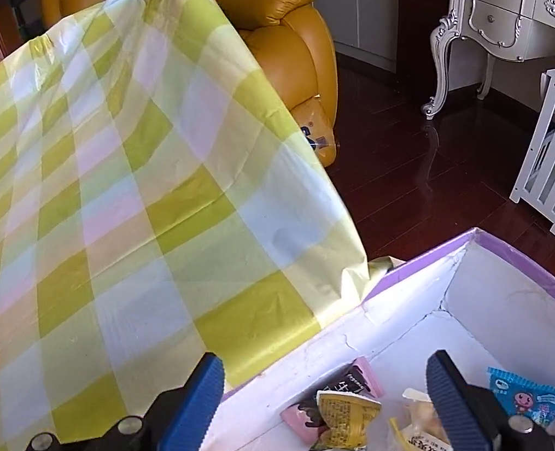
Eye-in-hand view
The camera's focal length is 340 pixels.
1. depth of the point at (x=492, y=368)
21.4 cm
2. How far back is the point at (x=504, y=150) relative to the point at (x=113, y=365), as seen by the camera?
98.0 cm
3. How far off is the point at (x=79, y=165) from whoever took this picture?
31.0 cm
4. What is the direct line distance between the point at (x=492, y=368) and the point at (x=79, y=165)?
43.5 cm
